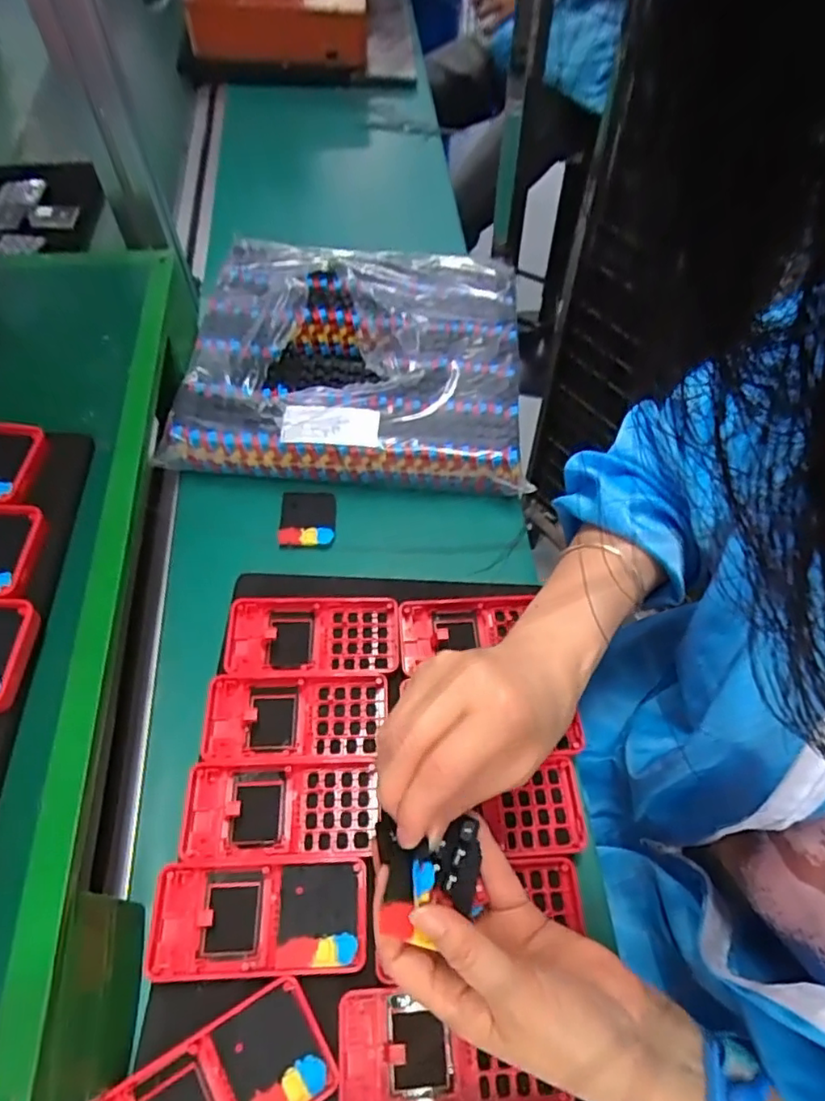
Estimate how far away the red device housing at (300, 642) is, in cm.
44.2
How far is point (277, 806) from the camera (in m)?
0.373
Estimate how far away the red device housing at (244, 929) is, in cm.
35.2
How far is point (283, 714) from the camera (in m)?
0.403
